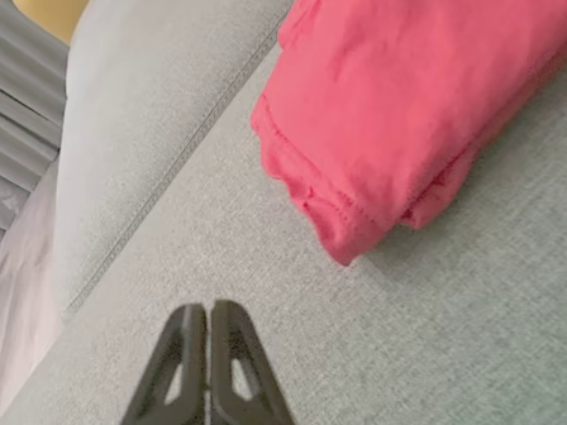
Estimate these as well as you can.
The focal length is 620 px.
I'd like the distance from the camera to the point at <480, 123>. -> 19 centimetres.
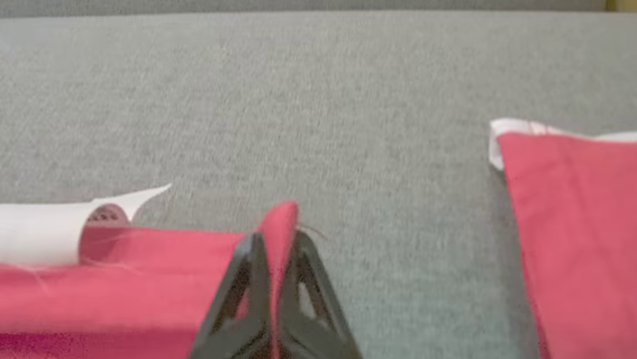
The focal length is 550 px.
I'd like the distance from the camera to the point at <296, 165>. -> 21 centimetres.
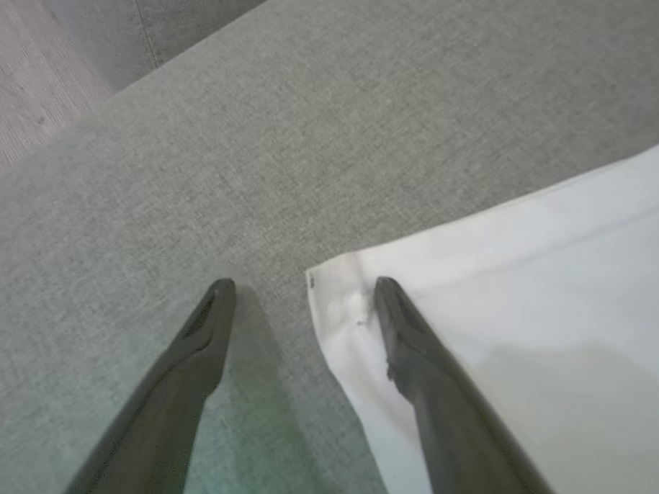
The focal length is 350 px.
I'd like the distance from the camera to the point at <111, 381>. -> 9 centimetres.
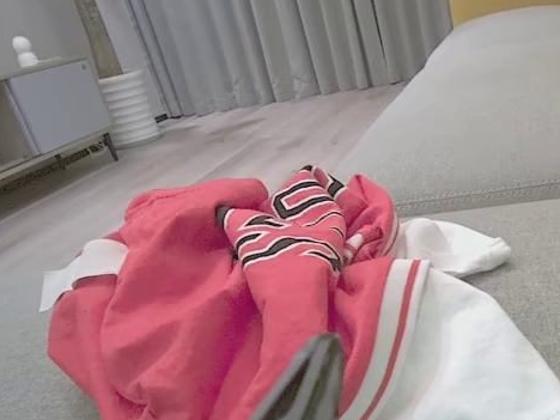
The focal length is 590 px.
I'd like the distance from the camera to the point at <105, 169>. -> 324 centimetres.
